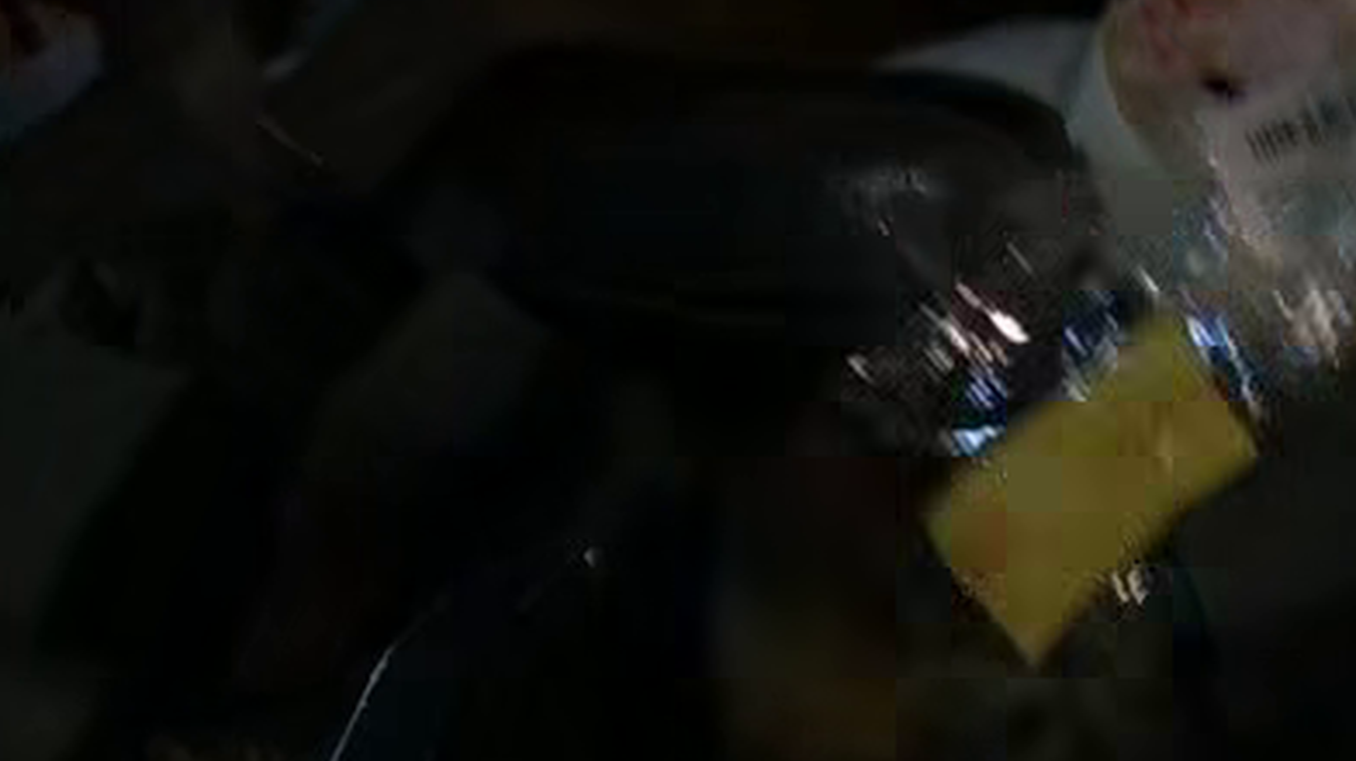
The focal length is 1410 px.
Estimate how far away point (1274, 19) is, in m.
0.290
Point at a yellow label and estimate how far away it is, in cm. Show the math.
Position in the image: (1108, 468)
Edge pixels: (969, 593), (1213, 377)
Size in the image = √((1213 - 969)² + (593 - 377)²) = 326 px
Actual size ≈ 2.9 cm
Depth = focal length × actual size / size in the image = 1410 × 2.9 / 326 = 12.5 cm
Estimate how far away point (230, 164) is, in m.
0.206
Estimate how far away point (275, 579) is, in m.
0.144
